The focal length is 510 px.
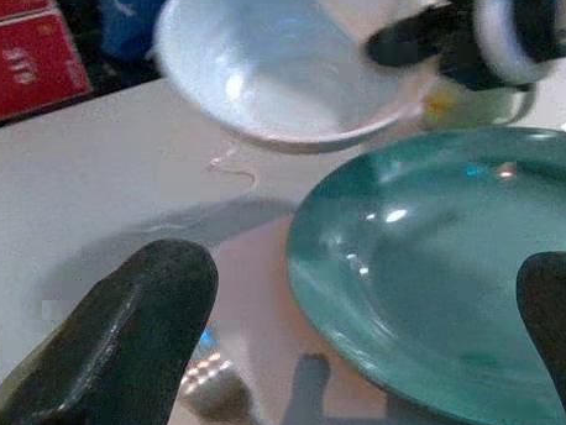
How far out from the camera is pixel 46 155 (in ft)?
1.732

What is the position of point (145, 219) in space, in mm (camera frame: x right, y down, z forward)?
(-103, 5, 388)

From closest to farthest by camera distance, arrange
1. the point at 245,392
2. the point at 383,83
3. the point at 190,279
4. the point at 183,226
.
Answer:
the point at 190,279
the point at 245,392
the point at 383,83
the point at 183,226

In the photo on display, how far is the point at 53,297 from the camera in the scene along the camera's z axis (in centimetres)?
33.7

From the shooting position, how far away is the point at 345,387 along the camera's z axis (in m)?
0.230

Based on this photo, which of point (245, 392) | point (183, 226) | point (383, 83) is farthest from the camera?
point (183, 226)

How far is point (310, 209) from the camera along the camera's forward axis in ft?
0.950

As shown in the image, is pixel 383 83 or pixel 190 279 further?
pixel 383 83

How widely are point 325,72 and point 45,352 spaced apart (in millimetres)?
288

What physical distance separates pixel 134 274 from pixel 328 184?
233 mm

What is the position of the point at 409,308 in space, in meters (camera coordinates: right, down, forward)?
(0.064, 0.048, 0.249)

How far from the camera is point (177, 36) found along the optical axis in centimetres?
28.7

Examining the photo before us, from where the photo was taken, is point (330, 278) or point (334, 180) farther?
point (334, 180)

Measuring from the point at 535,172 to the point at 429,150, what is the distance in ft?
0.226

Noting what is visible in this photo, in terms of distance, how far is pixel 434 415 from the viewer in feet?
0.682

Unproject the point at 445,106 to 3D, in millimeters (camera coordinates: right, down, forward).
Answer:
(124, -81, 376)

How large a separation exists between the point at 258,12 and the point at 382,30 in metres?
0.081

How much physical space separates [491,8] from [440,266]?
132 millimetres

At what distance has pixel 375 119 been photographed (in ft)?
0.946

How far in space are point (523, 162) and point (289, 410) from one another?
0.708 ft

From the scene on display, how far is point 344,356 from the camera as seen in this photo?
8.00 inches

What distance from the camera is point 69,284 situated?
0.344m

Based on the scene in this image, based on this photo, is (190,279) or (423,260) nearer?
(190,279)
